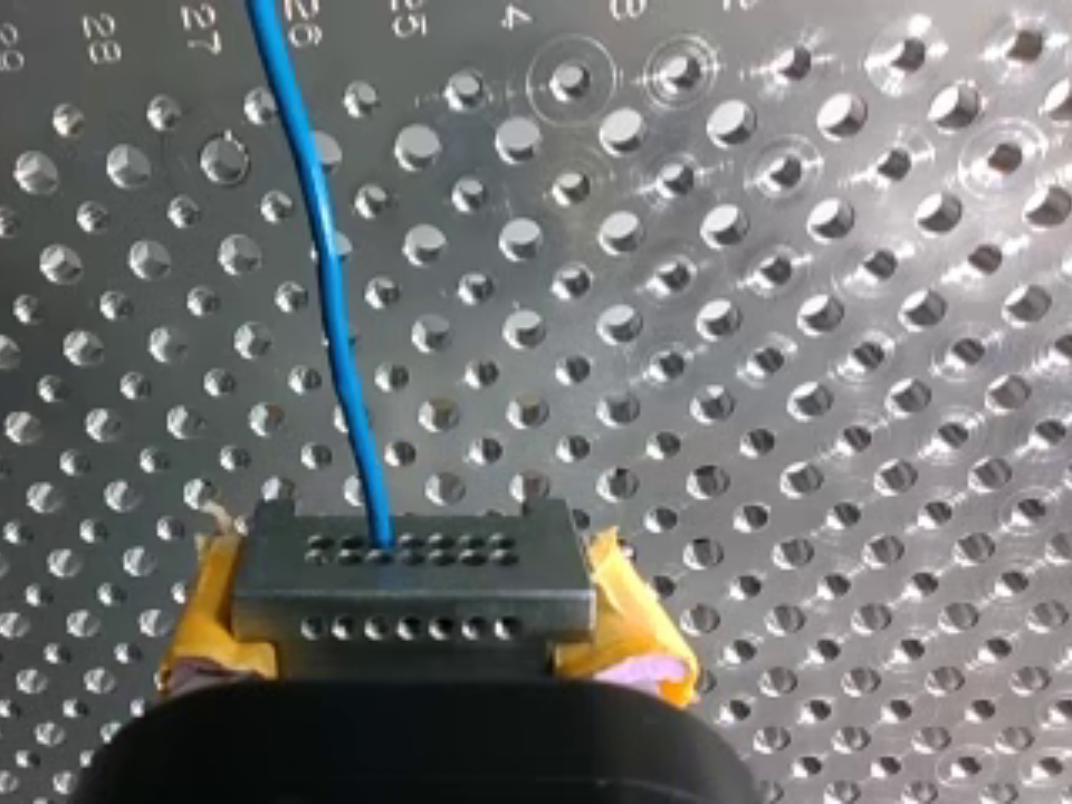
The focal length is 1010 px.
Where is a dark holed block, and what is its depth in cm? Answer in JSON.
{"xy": [450, 608], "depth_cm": 11.1}
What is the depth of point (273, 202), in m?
0.211
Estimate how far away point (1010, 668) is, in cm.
24.8
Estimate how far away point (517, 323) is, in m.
0.220
